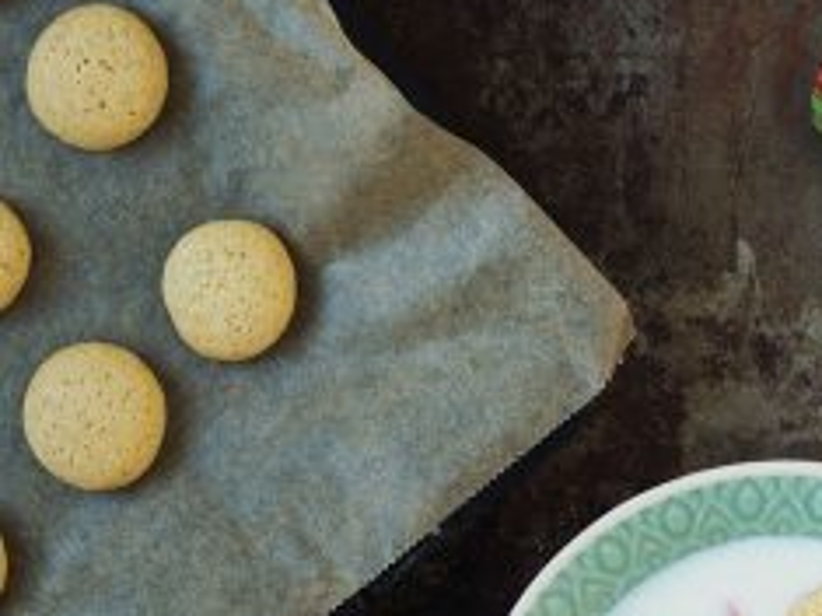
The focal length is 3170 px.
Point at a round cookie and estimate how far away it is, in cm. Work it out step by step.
Pixel: (96, 78)
Opposite edges: (85, 148), (106, 5)
Size in pixels = √((106 - 85)² + (148 - 5)²) = 145 px
True size ≈ 3.5 cm
Depth = focal length · true size / size in pixels = 3170 · 3.5 / 145 = 76.5 cm
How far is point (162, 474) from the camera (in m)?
0.775
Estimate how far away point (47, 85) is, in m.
0.768
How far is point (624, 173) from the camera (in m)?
0.818
